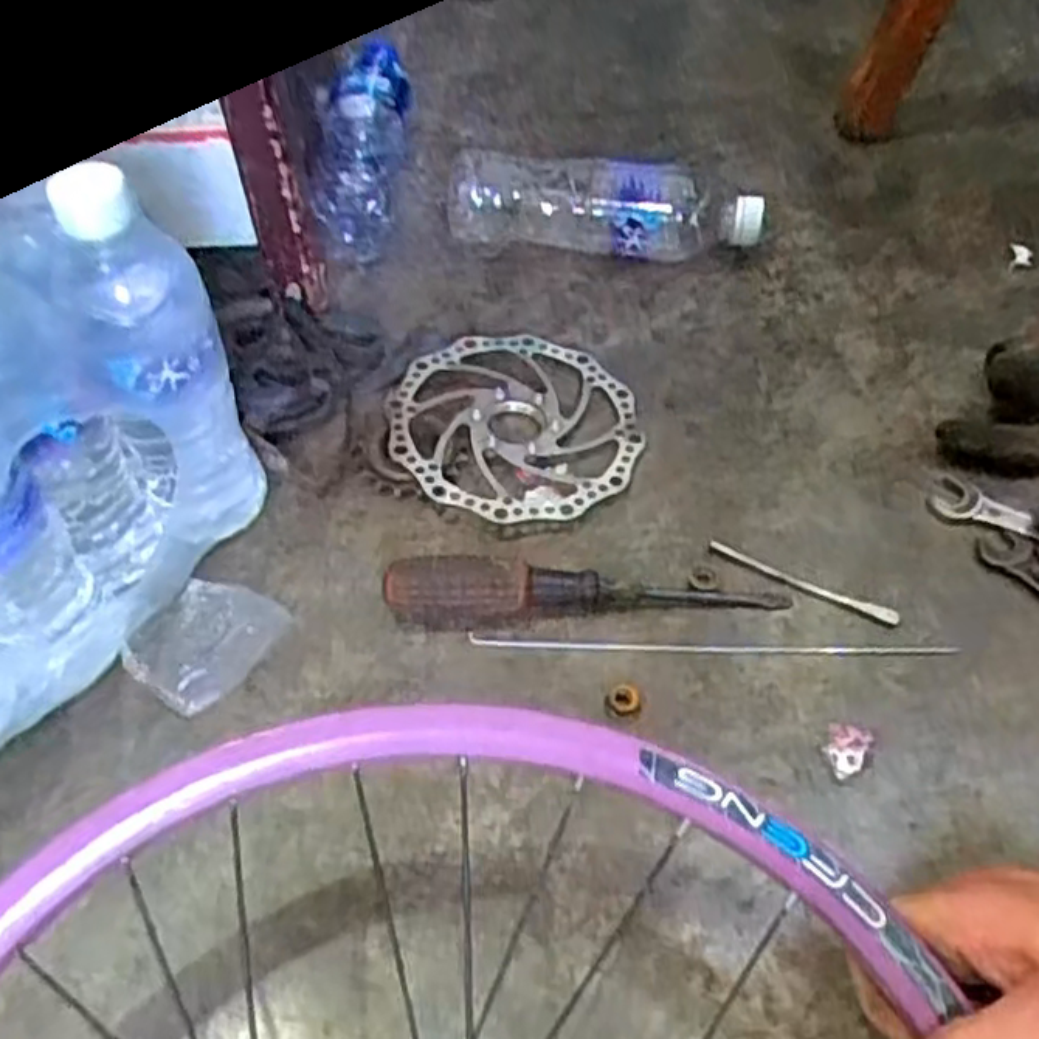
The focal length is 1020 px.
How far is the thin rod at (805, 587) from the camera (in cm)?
55.8
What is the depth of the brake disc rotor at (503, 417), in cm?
62.2
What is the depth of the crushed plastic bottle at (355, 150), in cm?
76.8
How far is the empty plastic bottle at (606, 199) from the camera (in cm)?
71.4
